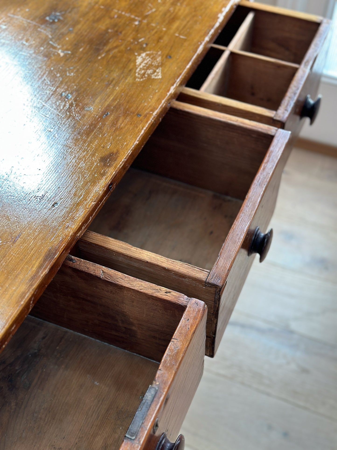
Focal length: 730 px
How far away from the viewer does the open drawer at pixel (193, 208) sit?
~98 centimetres
Depth reading at the dark wooden knob at pixel (260, 243)?
~81 centimetres
What is the direct line distance between the dark wooden knob at pixel (260, 243) and the drawer front at pixel (245, 229)?
~7 centimetres
